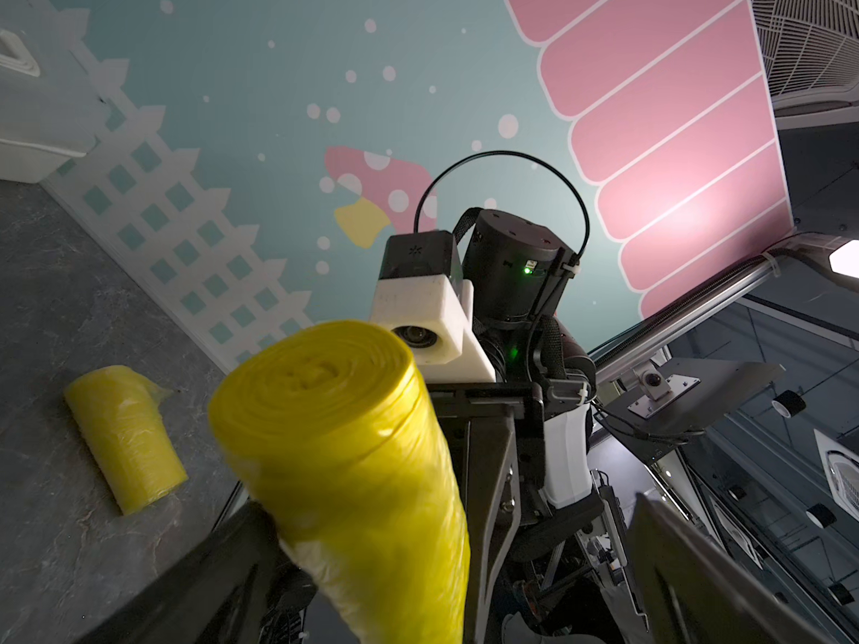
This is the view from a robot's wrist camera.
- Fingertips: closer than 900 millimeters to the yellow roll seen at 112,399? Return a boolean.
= true
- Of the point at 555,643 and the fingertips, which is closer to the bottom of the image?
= the point at 555,643
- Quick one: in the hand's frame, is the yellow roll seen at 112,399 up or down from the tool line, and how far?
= 126 millimeters down
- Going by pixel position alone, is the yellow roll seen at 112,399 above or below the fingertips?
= above
